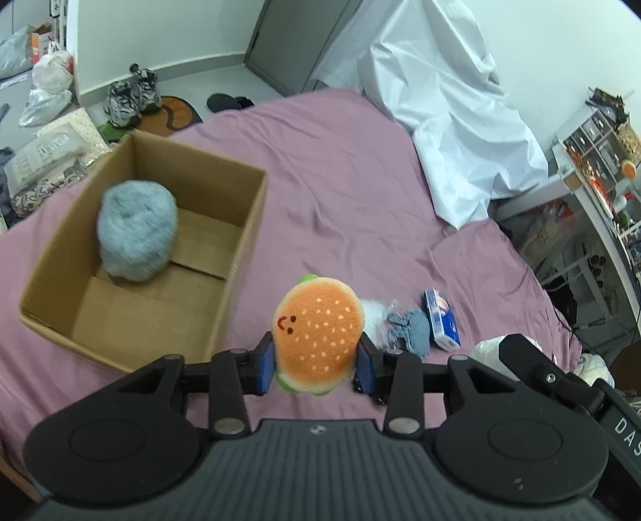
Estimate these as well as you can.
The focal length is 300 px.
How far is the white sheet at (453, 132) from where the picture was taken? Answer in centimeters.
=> 60.9 centimeters.
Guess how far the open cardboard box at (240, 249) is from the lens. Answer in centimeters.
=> 21.4 centimeters.
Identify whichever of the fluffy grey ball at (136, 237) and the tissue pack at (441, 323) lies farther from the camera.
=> The tissue pack.
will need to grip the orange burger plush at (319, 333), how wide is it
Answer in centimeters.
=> 3.9 centimeters.
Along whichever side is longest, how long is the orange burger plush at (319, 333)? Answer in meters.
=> 0.055 meters.
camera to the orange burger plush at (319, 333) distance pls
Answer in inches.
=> 5.0 inches.
